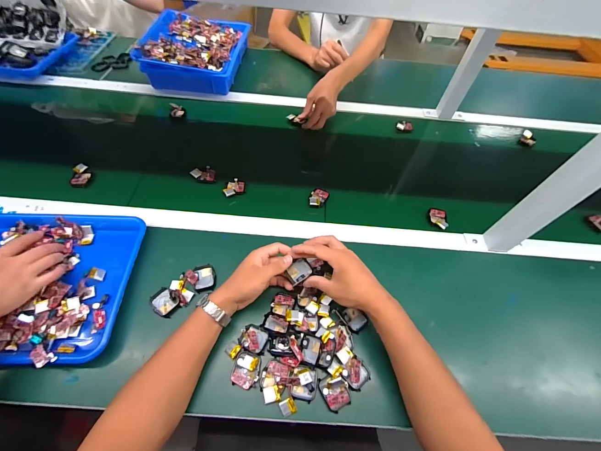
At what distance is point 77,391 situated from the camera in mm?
409

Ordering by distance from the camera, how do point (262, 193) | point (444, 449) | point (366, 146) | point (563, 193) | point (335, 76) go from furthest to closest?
point (366, 146), point (335, 76), point (262, 193), point (563, 193), point (444, 449)

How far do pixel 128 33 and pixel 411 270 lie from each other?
1239 mm

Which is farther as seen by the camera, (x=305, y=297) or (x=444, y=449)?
(x=305, y=297)

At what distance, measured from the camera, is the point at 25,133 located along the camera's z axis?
125.0 centimetres

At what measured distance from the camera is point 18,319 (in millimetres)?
405

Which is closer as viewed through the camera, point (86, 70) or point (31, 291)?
point (31, 291)

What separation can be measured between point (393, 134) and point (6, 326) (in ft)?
2.827

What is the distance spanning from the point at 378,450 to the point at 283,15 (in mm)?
1232

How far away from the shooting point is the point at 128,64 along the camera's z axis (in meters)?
0.826

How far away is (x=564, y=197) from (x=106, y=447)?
0.686 meters

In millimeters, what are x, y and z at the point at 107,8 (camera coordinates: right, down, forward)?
(-658, -742, 942)

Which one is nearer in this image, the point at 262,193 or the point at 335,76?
the point at 262,193

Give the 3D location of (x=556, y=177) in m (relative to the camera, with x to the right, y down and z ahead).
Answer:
(0.387, -0.073, 0.418)

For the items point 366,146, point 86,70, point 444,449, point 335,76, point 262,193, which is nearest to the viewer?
point 444,449

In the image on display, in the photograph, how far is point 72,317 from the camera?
0.418m

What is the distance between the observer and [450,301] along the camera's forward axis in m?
0.482

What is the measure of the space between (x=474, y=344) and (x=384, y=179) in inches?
37.14

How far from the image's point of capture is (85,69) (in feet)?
2.623

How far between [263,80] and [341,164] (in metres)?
0.660

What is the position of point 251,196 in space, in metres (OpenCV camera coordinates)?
(-0.109, -0.064, 0.612)

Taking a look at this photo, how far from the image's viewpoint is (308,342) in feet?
1.415

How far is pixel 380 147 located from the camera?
1.275 meters
